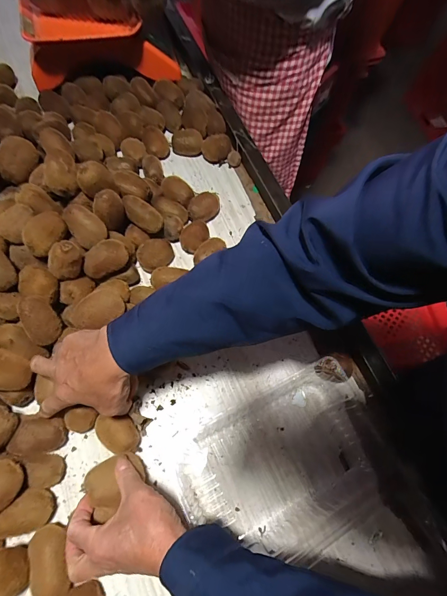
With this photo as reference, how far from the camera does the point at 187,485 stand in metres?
0.424

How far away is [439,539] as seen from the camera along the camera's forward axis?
0.387 meters

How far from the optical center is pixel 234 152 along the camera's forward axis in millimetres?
672

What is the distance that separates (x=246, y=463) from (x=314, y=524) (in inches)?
4.58

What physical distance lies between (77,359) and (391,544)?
47.3 cm

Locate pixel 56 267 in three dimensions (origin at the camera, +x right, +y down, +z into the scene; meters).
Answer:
(-0.233, -0.041, 0.462)

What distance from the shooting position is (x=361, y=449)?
45.0cm

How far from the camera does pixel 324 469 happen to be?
446 millimetres

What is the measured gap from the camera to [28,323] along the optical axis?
43.4cm

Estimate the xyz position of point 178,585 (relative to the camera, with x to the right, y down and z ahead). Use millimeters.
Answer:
(-40, 257, 275)

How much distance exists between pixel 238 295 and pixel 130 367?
13.6 centimetres

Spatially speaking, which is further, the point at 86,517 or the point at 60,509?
the point at 60,509

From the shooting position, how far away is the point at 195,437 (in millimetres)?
452

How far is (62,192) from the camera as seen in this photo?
1.677 feet

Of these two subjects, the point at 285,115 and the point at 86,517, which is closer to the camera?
the point at 86,517

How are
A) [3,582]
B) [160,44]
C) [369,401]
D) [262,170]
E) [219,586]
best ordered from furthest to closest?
[160,44]
[262,170]
[369,401]
[3,582]
[219,586]

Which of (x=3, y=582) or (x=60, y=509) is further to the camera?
(x=60, y=509)

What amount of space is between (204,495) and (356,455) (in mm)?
223

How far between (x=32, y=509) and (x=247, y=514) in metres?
0.264

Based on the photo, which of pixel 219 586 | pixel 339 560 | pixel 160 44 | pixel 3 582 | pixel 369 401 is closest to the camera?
pixel 219 586

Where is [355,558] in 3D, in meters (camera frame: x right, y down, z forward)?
(0.173, 0.343, 0.403)

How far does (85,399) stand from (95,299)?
0.149 meters

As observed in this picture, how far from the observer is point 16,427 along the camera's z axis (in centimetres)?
40.4
